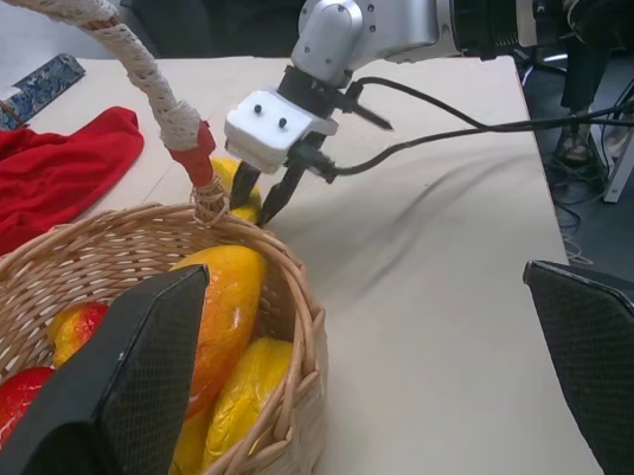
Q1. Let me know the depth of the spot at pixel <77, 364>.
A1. 63 mm.

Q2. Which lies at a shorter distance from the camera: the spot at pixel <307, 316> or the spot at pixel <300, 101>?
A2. The spot at pixel <307, 316>.

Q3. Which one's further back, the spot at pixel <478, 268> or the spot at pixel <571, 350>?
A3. The spot at pixel <478, 268>.

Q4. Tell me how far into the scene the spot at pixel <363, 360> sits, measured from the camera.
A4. 322 mm.

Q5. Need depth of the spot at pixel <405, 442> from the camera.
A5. 276 mm.

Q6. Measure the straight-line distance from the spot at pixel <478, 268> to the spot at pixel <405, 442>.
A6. 159 mm.

